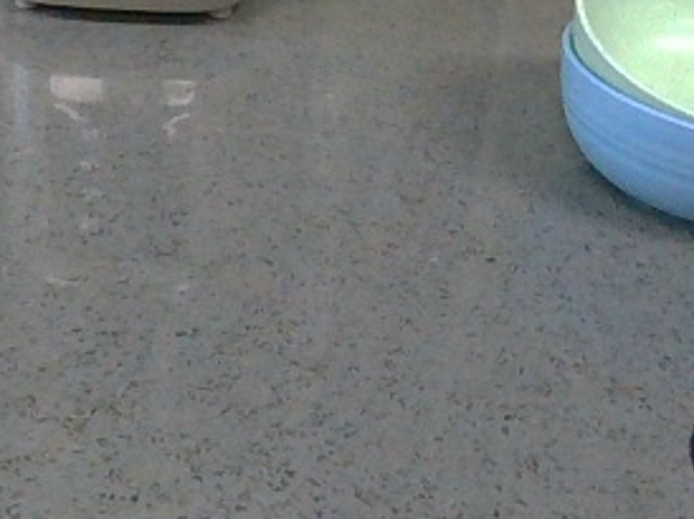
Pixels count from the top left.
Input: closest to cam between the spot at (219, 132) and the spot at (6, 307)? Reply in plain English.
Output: Looking at the spot at (219, 132) and the spot at (6, 307), what sits nearer the lens is the spot at (6, 307).
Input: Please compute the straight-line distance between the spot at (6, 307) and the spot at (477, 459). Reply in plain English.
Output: A straight line from the spot at (6, 307) to the spot at (477, 459) would be 15.9 cm long.
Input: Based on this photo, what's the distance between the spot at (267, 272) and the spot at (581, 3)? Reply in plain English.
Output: A straight line from the spot at (267, 272) to the spot at (581, 3) would be 16.7 cm long.
